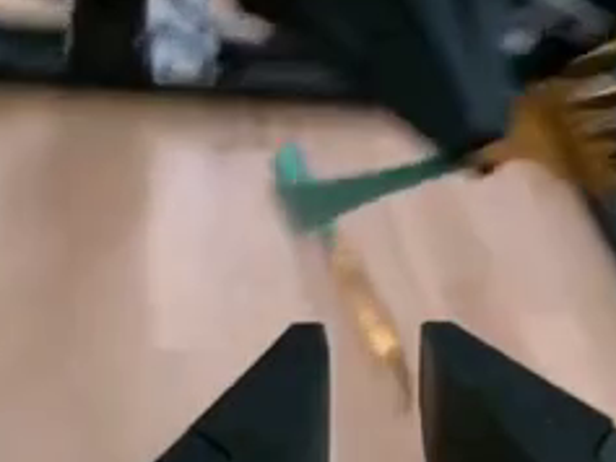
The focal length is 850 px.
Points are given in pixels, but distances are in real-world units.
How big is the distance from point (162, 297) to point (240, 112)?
0.677 feet

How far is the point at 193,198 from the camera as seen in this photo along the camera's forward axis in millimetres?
578

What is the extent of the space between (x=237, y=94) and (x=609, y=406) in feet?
1.168

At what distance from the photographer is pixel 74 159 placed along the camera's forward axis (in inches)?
22.91

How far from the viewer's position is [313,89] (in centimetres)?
68.0

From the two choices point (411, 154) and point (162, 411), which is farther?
point (411, 154)

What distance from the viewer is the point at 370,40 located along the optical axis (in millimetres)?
197

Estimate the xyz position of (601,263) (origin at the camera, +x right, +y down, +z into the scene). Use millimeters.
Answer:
(212, 23, 616)

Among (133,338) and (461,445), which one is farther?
(133,338)

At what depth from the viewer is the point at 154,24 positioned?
0.663 meters

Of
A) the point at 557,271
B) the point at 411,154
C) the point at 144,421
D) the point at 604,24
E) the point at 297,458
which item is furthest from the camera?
the point at 411,154

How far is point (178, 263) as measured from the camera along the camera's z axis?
0.532 metres

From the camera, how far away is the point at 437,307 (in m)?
0.550

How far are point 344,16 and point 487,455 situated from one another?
5.65 inches

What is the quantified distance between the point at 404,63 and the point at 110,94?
1.619 ft

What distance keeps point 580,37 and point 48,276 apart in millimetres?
348

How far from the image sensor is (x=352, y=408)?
18.83 inches

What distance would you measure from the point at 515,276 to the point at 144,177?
26.5cm

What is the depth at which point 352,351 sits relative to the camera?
509 mm

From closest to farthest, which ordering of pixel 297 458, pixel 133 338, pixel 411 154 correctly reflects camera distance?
pixel 297 458, pixel 133 338, pixel 411 154

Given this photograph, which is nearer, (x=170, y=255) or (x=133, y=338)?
(x=133, y=338)

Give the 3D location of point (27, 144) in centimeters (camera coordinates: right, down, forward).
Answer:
(-19.5, -6.0, 58.4)

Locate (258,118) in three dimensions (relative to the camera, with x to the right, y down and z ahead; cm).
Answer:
(-3.9, -8.8, 66.3)
